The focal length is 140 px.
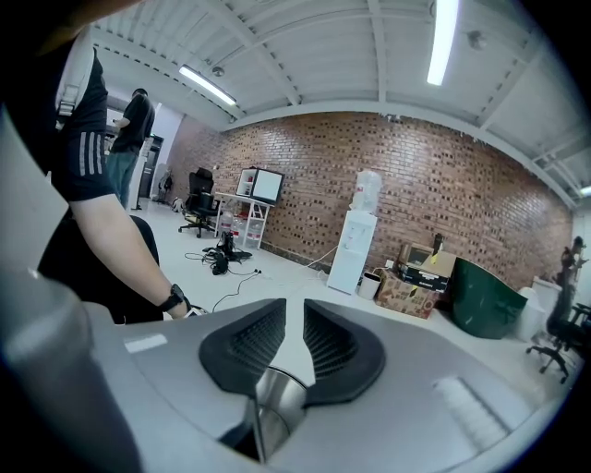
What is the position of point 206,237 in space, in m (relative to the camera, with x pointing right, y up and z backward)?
(-1.456, -0.099, -2.037)

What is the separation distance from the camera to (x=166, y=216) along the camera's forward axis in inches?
103.16

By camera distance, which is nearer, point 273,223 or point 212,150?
point 273,223

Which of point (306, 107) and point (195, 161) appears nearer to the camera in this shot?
point (306, 107)

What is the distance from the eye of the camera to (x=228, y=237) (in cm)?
155.6

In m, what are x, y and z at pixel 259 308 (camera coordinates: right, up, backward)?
(-0.026, -0.053, -0.088)

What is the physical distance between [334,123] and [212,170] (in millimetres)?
2934

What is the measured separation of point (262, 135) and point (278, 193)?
4.579 ft

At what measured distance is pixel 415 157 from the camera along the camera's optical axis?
1.288m

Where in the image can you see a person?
(130, 130)

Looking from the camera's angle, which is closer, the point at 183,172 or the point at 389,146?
the point at 389,146

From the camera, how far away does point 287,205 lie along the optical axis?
2.069 m

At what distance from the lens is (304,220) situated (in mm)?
1953

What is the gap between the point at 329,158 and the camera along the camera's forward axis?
177.6cm

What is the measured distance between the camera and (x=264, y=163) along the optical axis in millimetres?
2270

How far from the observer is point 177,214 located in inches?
124.27

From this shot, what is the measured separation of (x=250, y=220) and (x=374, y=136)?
2081 millimetres

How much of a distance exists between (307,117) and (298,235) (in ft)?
6.314
